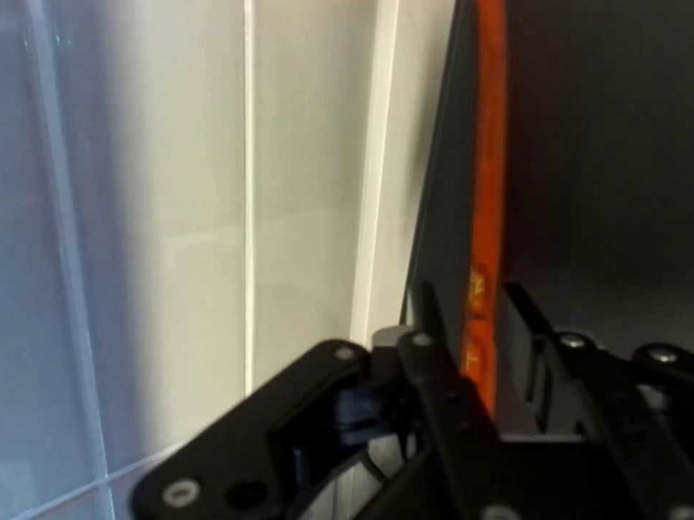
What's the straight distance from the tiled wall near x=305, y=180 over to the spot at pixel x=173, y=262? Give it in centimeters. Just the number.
10.8
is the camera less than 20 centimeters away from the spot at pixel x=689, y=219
Yes
